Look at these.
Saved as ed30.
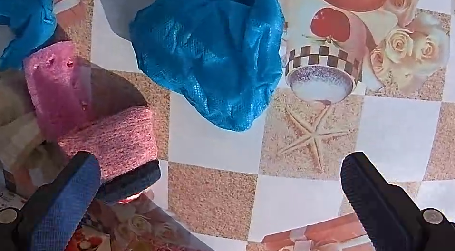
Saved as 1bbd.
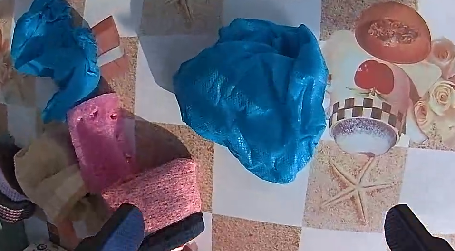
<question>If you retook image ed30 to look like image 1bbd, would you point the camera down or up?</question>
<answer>up</answer>
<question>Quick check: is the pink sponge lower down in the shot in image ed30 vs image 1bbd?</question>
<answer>no</answer>
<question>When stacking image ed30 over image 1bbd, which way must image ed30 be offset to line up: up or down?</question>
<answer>down</answer>
